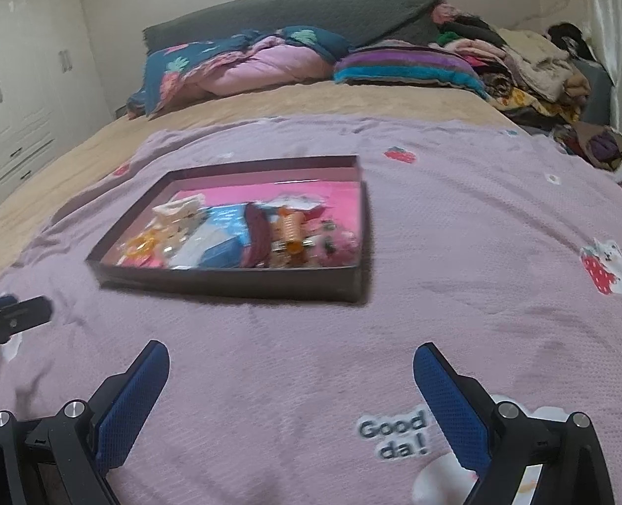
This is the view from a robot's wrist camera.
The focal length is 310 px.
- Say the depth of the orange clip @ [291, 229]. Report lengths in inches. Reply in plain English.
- The orange clip @ [291, 229] sits about 10.7 in away.
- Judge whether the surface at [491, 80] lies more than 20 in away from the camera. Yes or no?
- yes
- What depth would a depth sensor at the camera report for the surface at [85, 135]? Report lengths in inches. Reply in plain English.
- I'd estimate 78.3 in.
